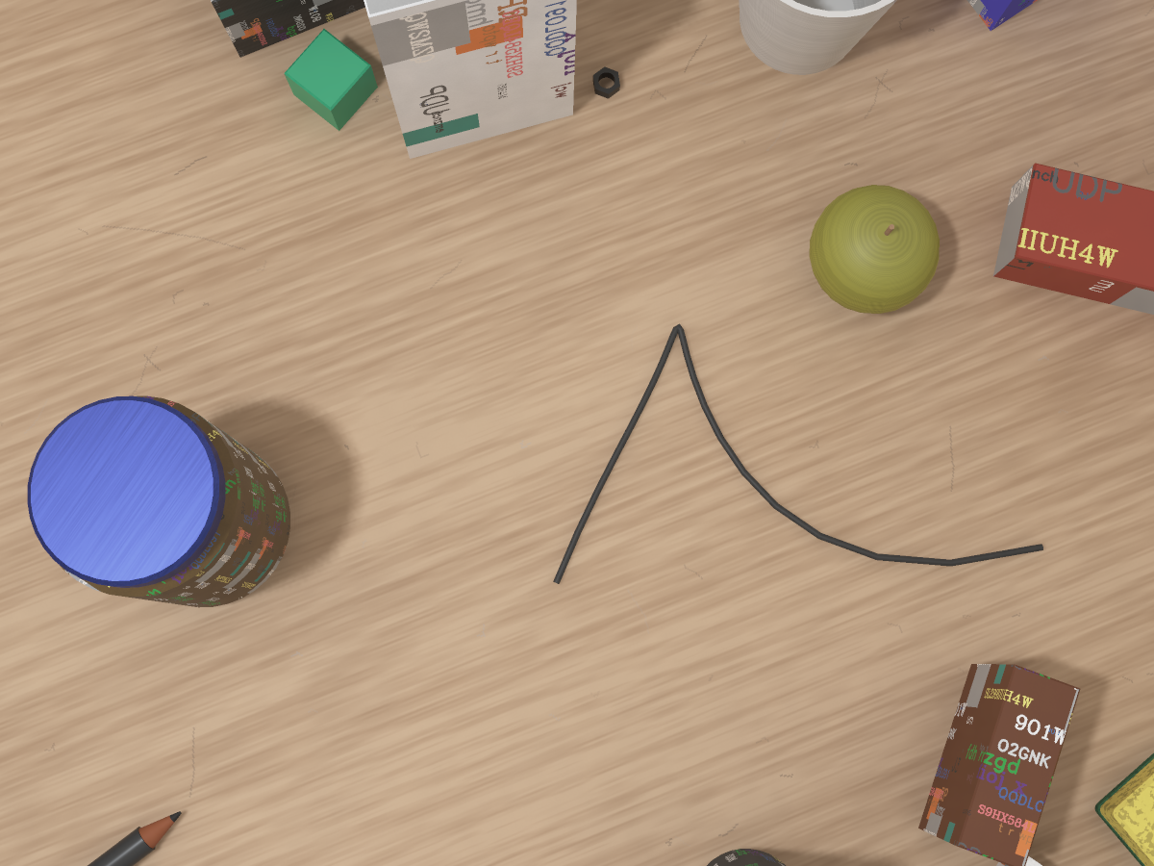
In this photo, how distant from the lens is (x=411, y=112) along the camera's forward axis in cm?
69.6

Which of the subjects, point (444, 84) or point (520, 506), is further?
point (520, 506)

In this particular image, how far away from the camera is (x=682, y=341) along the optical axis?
741 mm

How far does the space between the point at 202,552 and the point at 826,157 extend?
1.224 feet

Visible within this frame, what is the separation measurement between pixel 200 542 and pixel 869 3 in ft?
1.39

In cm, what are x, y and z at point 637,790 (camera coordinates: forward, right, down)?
(71.1, 2.9, 17.0)

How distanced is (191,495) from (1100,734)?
1.449 feet

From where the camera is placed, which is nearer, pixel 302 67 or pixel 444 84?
pixel 444 84

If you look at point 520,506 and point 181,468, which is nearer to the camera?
point 181,468

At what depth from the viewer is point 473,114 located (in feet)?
2.37

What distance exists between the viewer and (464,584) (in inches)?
28.53

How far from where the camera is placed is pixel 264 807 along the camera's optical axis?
708 mm

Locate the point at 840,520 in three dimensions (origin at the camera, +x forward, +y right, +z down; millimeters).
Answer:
(732, 129, 43)

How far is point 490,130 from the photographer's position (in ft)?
2.46

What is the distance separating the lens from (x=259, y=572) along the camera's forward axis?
27.19 inches

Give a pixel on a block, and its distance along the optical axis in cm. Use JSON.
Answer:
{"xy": [331, 79], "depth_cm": 73.1}

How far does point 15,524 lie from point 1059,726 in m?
0.50

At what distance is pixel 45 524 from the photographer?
1.899ft
